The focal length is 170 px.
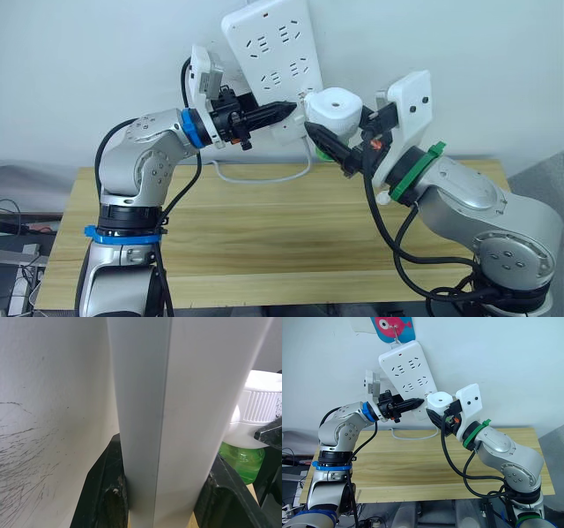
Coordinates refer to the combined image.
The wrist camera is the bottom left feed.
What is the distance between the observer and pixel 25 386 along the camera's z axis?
2.84 inches

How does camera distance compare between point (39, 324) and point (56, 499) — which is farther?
point (56, 499)

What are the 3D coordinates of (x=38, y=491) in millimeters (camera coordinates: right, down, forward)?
(-63, 43, 106)

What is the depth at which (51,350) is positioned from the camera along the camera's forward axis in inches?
3.05

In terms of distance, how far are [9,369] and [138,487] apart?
64 millimetres

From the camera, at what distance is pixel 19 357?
0.213 feet

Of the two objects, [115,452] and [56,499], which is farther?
[56,499]

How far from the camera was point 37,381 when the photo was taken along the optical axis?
0.077m

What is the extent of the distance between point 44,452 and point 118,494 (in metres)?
0.064

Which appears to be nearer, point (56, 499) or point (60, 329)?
point (60, 329)

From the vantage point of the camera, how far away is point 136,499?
6.5 centimetres

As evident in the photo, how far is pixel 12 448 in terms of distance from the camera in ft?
0.253

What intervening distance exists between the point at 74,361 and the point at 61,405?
25mm

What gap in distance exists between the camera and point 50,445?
100 millimetres

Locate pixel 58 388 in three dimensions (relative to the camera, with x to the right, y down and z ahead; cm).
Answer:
(-4.3, -1.8, 9.0)

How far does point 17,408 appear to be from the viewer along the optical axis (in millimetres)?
72
